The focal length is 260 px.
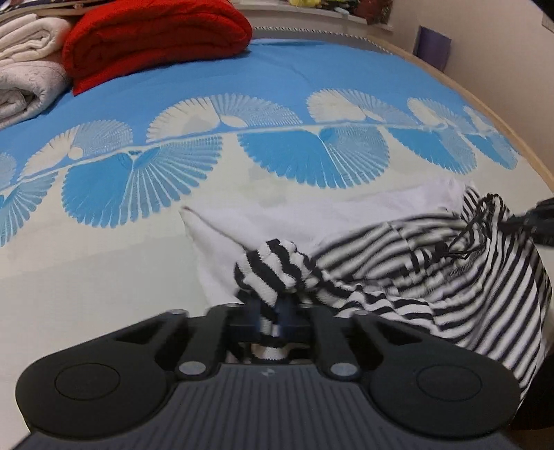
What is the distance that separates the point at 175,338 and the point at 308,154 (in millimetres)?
342

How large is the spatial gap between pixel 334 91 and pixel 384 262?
0.490 meters

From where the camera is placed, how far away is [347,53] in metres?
0.790

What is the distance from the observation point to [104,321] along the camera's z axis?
0.660ft

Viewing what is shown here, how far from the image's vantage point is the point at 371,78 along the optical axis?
63.1 centimetres

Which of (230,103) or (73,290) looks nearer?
(73,290)

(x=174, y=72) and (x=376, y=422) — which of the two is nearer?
(x=376, y=422)

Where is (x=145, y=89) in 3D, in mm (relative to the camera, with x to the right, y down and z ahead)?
(-300, -336, 495)

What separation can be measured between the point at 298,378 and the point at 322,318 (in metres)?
0.038

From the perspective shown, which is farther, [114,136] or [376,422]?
[114,136]

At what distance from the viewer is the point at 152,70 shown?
1.875ft

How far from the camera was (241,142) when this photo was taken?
376mm

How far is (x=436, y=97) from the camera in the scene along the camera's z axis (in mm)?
635

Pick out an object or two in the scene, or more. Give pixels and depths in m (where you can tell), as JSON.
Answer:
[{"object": "black-and-white striped garment", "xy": [432, 277], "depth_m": 0.206}, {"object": "white cloth", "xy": [311, 215]}, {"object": "folded red blanket", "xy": [152, 37], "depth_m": 0.493}, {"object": "purple box", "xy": [432, 48], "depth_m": 0.880}]

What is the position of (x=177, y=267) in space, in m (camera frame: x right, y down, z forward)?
(-0.094, 0.037, 0.245)

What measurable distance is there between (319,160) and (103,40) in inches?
25.75

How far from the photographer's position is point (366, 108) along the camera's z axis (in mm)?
494

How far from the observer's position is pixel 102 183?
30.8 cm
